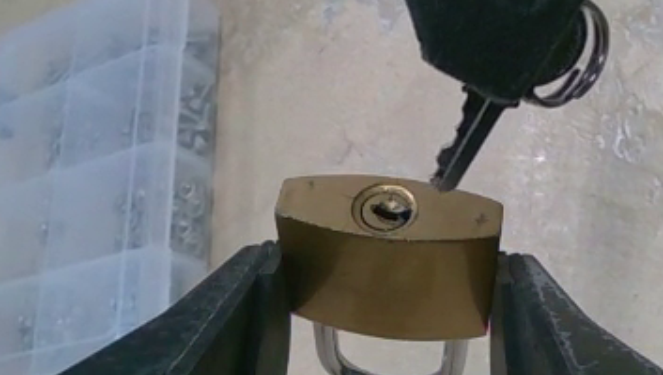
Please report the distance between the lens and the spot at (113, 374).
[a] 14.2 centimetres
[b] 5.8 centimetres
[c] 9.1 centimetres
[c]
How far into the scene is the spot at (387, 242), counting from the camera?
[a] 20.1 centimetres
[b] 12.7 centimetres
[b]
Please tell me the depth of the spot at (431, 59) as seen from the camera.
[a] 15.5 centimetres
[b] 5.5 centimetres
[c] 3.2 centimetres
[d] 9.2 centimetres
[d]
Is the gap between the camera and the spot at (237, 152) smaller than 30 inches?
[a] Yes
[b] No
[a]
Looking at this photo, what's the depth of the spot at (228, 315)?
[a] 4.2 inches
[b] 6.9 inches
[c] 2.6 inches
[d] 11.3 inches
[a]
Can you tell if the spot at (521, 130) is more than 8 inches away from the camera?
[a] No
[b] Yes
[b]
